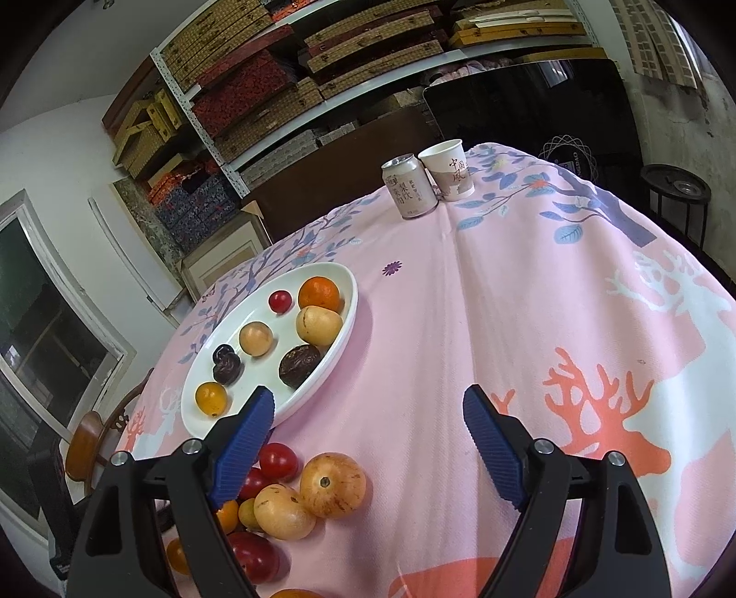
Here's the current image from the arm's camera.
The drink can @ [409, 191] has a depth from the camera of 0.383 meters.
Point [450, 106] lies at a distance from point [505, 214] of about 0.828 meters.
By my estimate, the white plate @ [331, 359] is 0.218 meters from the camera.
Looking at the paper cup @ [448, 169] and point [159, 346], the one further back is point [159, 346].
